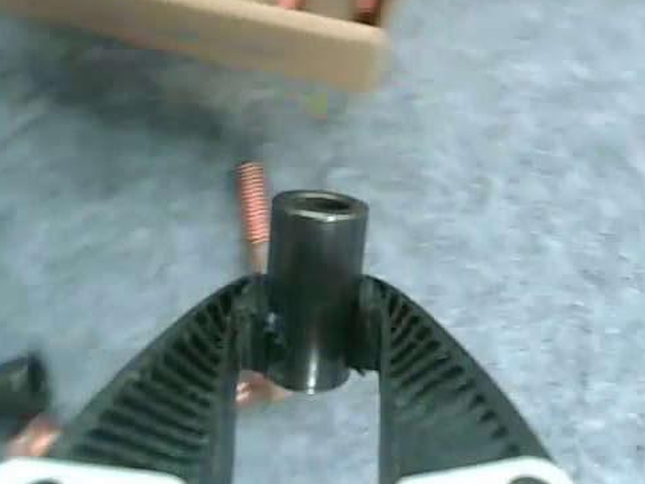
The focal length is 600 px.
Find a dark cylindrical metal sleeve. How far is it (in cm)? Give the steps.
Pixel: (317, 225)
Edges: (269, 288), (358, 295)
Apparent span = √((358 − 269)² + (295 − 288)²) = 89 px
Physical span ≈ 1.8 cm
Depth = focal length × physical span ÷ apparent span = 600 × 1.8 ÷ 89 = 12.1 cm
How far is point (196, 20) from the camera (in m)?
0.17
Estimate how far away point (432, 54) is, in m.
0.21
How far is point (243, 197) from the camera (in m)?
0.20
